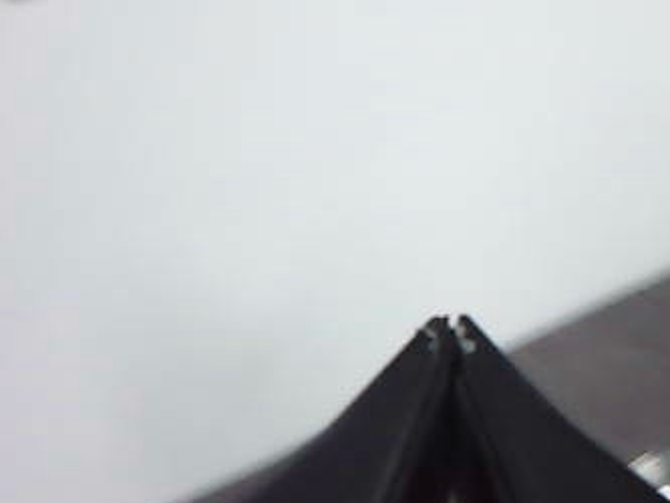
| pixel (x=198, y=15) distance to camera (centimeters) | 73.5 |
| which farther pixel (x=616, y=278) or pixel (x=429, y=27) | pixel (x=616, y=278) |
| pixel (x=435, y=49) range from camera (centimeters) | 81.3 |
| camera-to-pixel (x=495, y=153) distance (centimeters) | 87.9 |
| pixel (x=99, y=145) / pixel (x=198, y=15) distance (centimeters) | 13.0 |
